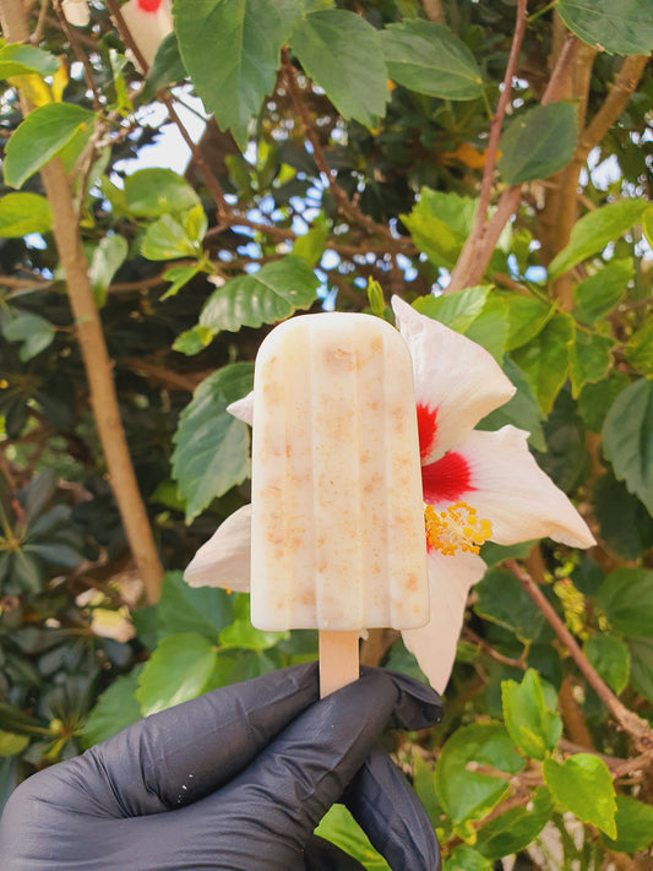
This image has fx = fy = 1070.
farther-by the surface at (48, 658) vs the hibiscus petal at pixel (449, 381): 16.1 cm
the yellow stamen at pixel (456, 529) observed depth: 28.5 cm
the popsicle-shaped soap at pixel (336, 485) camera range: 26.2 cm
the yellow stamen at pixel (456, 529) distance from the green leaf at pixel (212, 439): 10.5 cm
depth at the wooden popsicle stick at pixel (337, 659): 28.6 cm
